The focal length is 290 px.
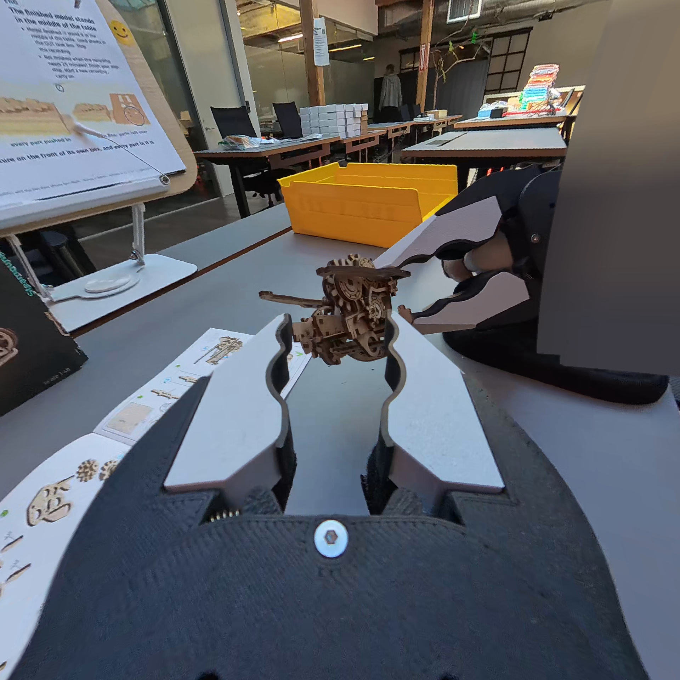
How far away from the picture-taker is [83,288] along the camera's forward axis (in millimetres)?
438

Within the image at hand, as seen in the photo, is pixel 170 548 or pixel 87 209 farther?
pixel 87 209

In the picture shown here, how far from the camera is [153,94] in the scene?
391mm

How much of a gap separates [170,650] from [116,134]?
1.661ft

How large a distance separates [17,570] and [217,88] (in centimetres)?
567.1

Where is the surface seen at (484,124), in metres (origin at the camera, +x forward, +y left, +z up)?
(2.188, -1.107, 1.653)

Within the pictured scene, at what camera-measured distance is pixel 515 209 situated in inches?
7.42

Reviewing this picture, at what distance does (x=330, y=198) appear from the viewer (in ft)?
1.662

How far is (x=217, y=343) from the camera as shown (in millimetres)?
327

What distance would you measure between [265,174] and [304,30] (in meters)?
2.527

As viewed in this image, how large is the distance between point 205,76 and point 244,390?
5.611m

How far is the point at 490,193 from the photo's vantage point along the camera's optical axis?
0.183 metres

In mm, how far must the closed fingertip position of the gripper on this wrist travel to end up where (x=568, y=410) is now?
215

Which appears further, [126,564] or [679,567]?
[679,567]

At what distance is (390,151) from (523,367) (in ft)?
15.821

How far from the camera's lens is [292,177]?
0.575 meters

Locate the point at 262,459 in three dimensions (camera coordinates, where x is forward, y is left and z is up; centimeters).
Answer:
(6.8, 1.8, -2.9)

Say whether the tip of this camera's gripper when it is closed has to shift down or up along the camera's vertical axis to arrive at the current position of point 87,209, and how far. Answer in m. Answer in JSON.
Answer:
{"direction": "up", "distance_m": 0.141}

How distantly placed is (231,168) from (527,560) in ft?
9.132

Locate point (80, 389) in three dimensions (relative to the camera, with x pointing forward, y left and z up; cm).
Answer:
(28.1, 25.5, -4.9)

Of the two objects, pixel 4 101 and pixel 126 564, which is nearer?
pixel 126 564

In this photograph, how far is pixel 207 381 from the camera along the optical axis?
9.1 centimetres

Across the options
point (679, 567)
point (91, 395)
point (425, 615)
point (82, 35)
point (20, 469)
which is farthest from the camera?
point (82, 35)

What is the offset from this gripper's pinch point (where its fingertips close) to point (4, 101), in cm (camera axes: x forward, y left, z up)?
(13.4, 33.7, 22.5)

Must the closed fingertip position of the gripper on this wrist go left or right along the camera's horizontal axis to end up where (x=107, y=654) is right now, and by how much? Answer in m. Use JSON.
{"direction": "left", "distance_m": 0.031}

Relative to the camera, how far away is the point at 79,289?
0.435 metres

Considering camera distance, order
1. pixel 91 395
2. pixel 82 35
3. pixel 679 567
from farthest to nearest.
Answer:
pixel 82 35 → pixel 91 395 → pixel 679 567
